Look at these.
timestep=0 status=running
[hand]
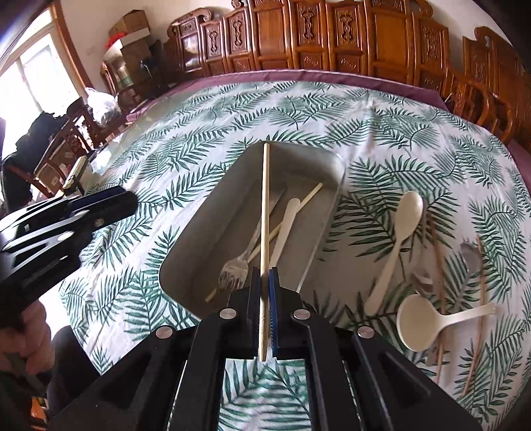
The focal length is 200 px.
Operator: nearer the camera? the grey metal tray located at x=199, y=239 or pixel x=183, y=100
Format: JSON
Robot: {"result": "grey metal tray located at x=199, y=239"}
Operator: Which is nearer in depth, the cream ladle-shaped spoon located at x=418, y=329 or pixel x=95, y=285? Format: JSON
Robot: {"result": "cream ladle-shaped spoon located at x=418, y=329"}
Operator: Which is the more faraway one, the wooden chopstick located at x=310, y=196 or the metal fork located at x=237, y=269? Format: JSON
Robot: {"result": "wooden chopstick"}
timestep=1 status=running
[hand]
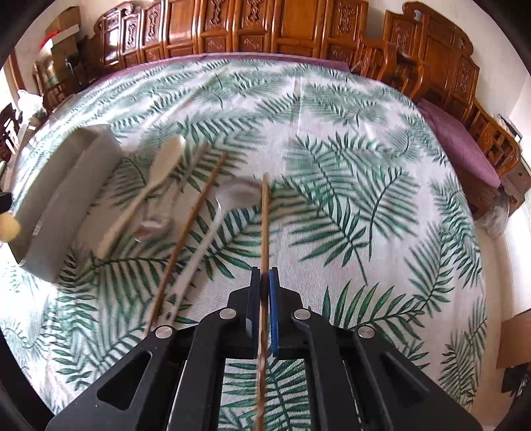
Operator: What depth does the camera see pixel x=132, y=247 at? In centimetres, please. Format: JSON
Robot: {"result_cm": 15.9}
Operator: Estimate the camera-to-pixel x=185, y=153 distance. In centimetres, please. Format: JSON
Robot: {"result_cm": 21.9}
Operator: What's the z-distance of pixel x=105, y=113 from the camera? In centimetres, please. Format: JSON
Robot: {"result_cm": 30.0}
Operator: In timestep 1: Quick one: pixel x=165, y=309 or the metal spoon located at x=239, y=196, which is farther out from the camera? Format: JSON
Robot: {"result": "metal spoon located at x=239, y=196"}
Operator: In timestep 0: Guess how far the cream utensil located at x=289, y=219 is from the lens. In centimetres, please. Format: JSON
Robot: {"result_cm": 22.3}
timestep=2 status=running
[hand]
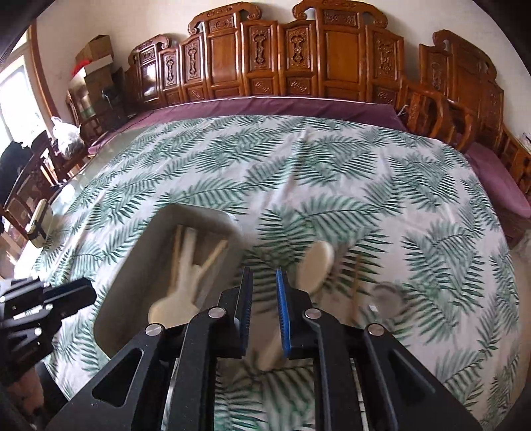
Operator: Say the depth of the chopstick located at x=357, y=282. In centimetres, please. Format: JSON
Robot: {"result_cm": 21.3}
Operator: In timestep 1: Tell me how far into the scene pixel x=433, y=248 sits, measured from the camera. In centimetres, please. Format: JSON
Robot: {"result_cm": 16.6}
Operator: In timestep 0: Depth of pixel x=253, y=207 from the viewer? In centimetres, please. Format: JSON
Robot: {"result_cm": 25.5}
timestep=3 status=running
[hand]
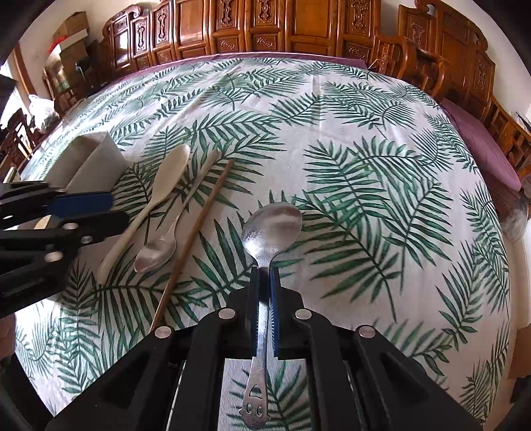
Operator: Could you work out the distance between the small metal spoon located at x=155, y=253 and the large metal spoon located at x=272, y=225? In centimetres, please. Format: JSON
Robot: {"result_cm": 9.1}
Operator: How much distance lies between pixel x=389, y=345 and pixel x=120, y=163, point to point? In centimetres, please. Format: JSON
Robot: {"result_cm": 28.6}
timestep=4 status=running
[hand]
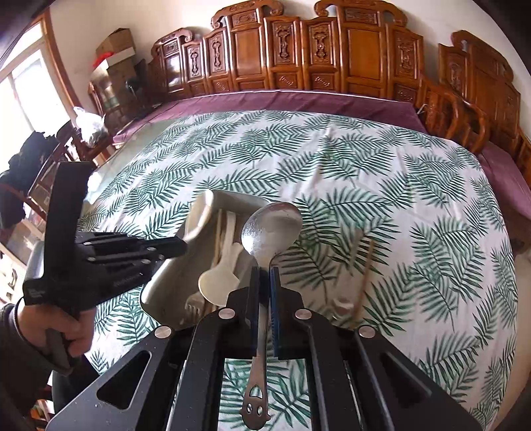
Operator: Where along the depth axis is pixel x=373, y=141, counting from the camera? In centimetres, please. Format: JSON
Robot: {"result_cm": 41.5}
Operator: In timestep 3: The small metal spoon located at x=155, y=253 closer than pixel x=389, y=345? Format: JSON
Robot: {"result": false}
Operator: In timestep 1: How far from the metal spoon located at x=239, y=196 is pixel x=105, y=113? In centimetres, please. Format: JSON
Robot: {"result_cm": 40.8}
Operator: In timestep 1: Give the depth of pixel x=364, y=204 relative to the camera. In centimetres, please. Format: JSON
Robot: {"result_cm": 18.9}
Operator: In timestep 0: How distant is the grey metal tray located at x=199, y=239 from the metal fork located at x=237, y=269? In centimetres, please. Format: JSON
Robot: {"result_cm": 5.2}
